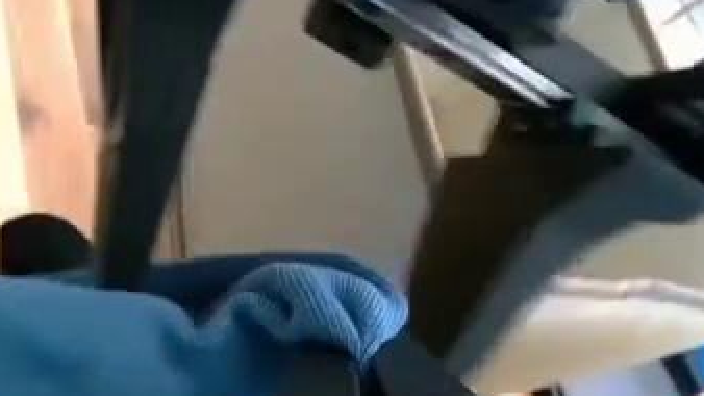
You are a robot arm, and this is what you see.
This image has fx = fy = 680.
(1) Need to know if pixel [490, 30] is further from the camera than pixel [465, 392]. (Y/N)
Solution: Y.
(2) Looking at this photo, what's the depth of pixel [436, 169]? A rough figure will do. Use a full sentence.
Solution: The camera's distance to pixel [436, 169] comes out to 270mm.
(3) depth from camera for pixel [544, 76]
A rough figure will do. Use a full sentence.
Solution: The z-distance from the camera to pixel [544, 76] is 151mm.
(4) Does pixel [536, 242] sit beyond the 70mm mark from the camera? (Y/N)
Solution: Y.
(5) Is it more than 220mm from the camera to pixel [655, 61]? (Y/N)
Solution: Y.
